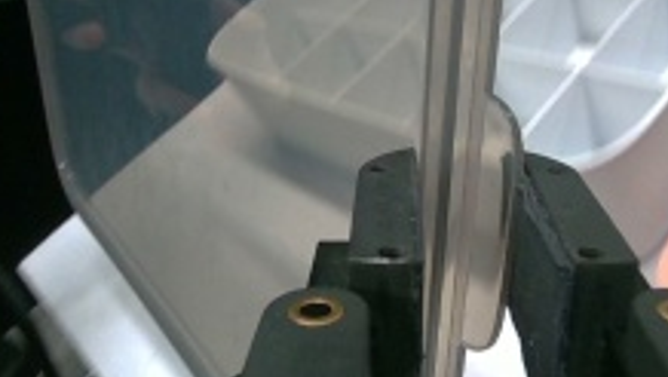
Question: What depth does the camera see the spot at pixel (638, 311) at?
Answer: About 2.7 inches

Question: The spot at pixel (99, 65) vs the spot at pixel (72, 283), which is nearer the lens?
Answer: The spot at pixel (99, 65)

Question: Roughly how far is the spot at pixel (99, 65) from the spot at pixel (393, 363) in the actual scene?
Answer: About 10.2 inches

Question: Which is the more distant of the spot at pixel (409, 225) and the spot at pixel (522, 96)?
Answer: The spot at pixel (522, 96)

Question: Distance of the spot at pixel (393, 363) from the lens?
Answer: About 3.1 inches

